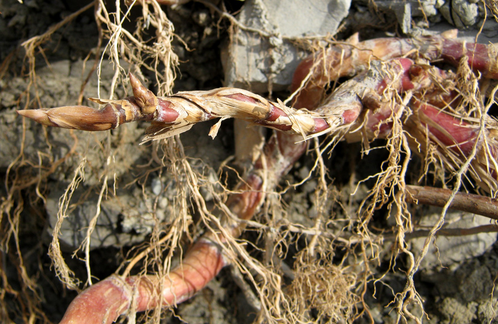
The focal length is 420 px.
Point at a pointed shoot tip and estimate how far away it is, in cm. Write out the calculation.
Location: (37, 116)
Opposite edges: (17, 110), (56, 124)
Size in the image = √((56 - 17)² + (124 - 110)²) = 41 px
Actual size ≈ 1.4 cm
Depth = focal length × actual size / size in the image = 420 × 1.4 / 41 = 14.3 cm
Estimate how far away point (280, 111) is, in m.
0.177
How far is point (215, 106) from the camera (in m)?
0.167
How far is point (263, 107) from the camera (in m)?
0.171
